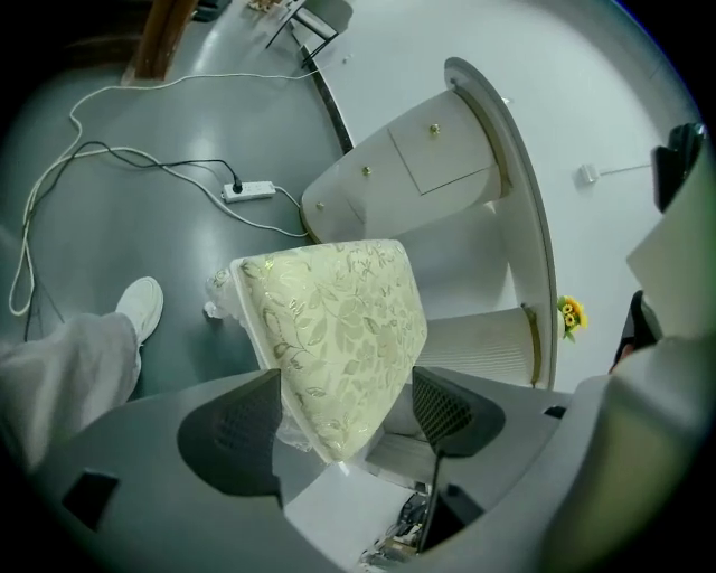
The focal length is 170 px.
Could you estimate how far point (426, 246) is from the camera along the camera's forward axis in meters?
0.823

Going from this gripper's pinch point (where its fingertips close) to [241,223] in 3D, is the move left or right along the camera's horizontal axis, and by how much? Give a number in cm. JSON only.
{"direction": "left", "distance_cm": 39.5}

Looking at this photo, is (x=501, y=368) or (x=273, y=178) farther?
(x=273, y=178)

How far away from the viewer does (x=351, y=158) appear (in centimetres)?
45.9

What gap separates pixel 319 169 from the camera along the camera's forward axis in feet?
2.547

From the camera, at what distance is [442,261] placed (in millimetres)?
793

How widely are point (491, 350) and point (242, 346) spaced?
72.3 cm

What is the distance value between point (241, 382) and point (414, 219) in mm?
535

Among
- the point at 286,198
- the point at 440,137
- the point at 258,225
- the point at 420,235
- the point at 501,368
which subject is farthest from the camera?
the point at 420,235

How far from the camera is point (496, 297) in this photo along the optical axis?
67.3cm

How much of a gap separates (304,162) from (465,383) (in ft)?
3.203

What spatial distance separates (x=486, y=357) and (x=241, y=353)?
0.710 meters

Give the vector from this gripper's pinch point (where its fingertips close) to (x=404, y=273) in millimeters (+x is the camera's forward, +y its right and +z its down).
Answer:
(207, 80, -72)

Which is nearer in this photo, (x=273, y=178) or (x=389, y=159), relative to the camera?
(x=389, y=159)

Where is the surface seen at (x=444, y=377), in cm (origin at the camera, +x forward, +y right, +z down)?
(6.4, 3.8, 4.2)

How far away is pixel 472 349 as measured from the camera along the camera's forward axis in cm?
44.6

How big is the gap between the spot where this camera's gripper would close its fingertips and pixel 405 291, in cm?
21.4

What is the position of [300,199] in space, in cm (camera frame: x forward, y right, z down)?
(66.0, -24.9, -35.9)

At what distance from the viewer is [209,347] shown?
13.78 inches

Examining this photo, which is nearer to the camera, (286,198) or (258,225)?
(258,225)

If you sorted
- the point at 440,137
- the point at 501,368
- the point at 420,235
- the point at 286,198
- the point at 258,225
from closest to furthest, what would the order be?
the point at 440,137 < the point at 501,368 < the point at 258,225 < the point at 286,198 < the point at 420,235

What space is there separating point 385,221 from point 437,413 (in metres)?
0.529

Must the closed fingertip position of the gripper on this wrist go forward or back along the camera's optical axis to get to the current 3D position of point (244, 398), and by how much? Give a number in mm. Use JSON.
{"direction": "back", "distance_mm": 57}

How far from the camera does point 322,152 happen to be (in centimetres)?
82.1

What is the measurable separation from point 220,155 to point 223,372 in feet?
2.403

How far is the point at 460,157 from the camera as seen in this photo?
1.033ft

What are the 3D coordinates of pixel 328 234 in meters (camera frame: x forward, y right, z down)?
(0.626, -0.116, -0.188)
